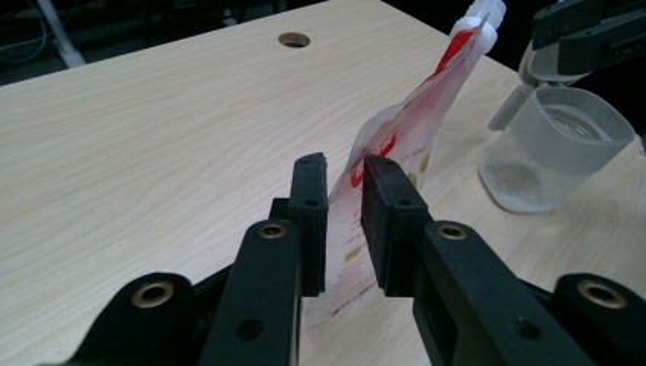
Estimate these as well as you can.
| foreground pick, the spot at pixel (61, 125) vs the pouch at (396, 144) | the pouch at (396, 144) |
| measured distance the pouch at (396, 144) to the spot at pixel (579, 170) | 24.9 cm |
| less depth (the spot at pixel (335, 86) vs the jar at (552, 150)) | the jar at (552, 150) |
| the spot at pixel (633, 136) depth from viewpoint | 26.2 cm |
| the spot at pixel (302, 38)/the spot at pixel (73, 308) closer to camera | the spot at pixel (73, 308) |
